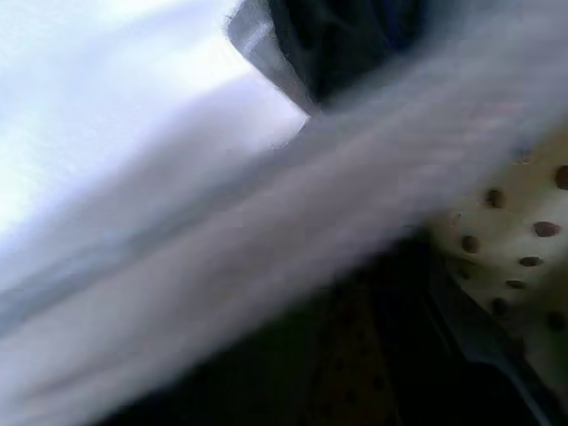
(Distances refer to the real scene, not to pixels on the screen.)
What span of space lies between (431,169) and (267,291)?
3.6 cm

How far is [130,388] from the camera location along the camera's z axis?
70 millimetres

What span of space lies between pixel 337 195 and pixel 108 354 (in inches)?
2.61

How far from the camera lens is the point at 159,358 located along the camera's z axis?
0.08 metres

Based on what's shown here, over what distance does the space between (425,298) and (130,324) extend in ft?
0.23

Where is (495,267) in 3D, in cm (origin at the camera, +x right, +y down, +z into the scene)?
(4.3, 1.1, 7.9)

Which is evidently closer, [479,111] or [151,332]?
[479,111]

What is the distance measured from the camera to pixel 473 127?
0.202 ft

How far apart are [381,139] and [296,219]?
2.1cm

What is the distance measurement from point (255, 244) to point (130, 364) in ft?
0.13

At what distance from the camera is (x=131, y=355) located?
87 millimetres

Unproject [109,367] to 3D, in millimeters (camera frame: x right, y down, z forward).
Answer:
(-40, 36, 86)

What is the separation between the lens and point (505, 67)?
2.34 inches

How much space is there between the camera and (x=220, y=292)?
0.259 feet

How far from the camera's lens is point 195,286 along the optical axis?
8.4cm

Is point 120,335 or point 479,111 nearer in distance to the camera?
point 479,111

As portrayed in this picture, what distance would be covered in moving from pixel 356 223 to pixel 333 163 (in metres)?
0.01

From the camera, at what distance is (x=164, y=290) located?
0.305 ft

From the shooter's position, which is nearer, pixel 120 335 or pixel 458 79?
pixel 458 79

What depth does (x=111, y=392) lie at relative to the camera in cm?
7.2

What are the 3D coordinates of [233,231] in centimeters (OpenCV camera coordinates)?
(-1.0, 0.4, 7.9)
